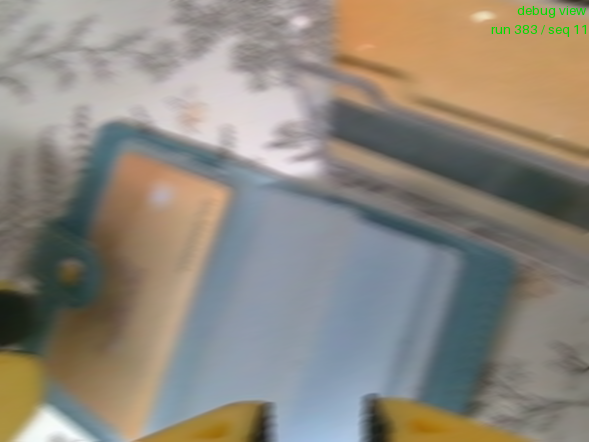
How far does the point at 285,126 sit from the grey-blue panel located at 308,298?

60 millimetres

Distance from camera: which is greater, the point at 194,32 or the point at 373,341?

the point at 194,32

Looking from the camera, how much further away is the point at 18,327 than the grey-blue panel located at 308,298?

31 millimetres

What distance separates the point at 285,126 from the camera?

188 millimetres

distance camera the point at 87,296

181 millimetres

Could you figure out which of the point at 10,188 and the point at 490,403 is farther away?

the point at 10,188

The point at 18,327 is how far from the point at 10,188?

73 millimetres

